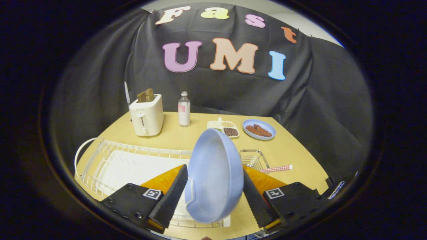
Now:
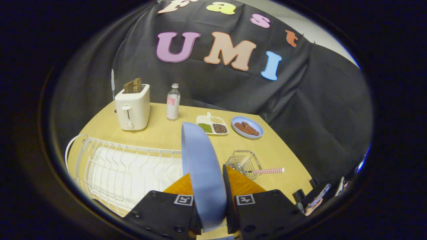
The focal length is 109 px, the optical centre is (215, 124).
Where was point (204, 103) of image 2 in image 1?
[216, 109]
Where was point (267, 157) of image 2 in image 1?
[280, 157]
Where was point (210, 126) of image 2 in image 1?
[221, 130]
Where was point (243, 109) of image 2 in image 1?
[254, 113]
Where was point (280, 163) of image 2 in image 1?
[294, 162]
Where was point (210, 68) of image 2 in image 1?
[218, 75]
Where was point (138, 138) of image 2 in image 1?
[152, 142]
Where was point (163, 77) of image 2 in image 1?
[174, 87]
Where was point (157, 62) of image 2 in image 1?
[167, 73]
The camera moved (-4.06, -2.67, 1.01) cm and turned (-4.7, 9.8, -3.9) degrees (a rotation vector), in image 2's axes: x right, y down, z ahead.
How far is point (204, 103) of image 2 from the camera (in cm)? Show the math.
In image 1: (216, 109)
Lens distortion: small
With the camera's turn undone = (216, 109) rotated by (4.7, -9.8, 3.9) degrees = (198, 99)
Parallax in x = 198 − 204 = -6 px, too small to triangulate
Depth by eye ≈ 91.0 cm
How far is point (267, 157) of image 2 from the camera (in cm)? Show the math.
In image 1: (280, 157)
Lens distortion: too large to triangulate
Depth by eye ≈ 47.0 cm
